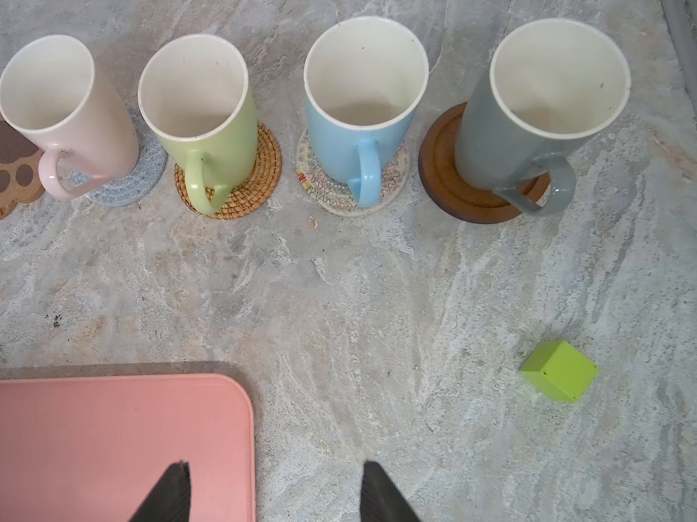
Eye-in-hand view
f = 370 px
Compute the depth of the green cube at (559,372) in camera coordinates. Report lengths in cm. Roughly is fine.
=> It's roughly 31 centimetres from the lens.
How far is the surface at (368,405) from the green cube at (559,372) (cm)? Roughly is fine.
=> Around 14 centimetres.
Along the viewing direction, how far away is the surface at (368,405) (cm)? Roughly is fine.
=> It's roughly 32 centimetres from the lens.
How much more remote from the camera is the surface at (643,400) than the surface at (277,507) (cm)? Roughly is fine.
=> 5 centimetres behind.
If I'm looking through this camera, how far away is the surface at (243,283) (cm)? Roughly is fine.
=> It's roughly 33 centimetres from the lens.
How far off is the surface at (131,165) from the surface at (398,218) (cm)? Roughly is fine.
=> roughly 26 centimetres
Judging from the image, how far is the surface at (604,235) from the surface at (243,283) (cm)? Roughly is fine.
=> I'd say 31 centimetres.
Work out how far the surface at (131,165) is from the camera's viewpoint. Report lengths in cm. Roughly is fine.
=> Close to 33 centimetres.
